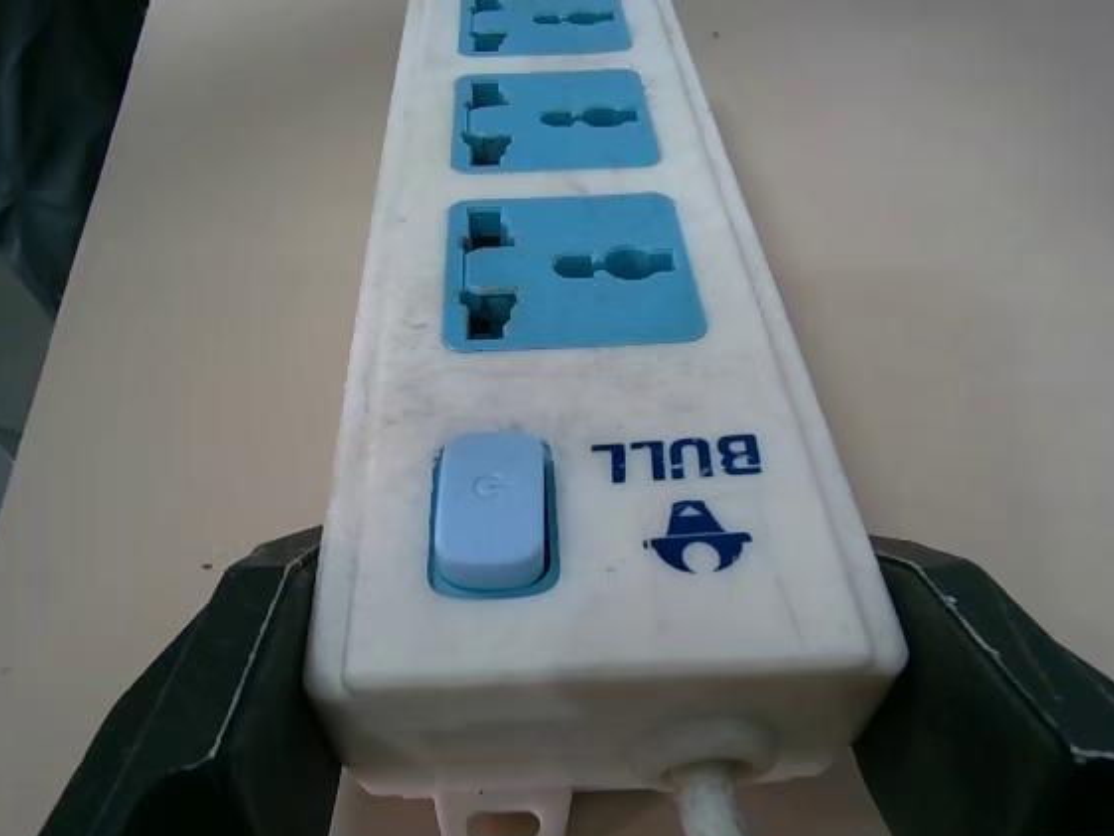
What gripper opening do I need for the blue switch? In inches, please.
0.4
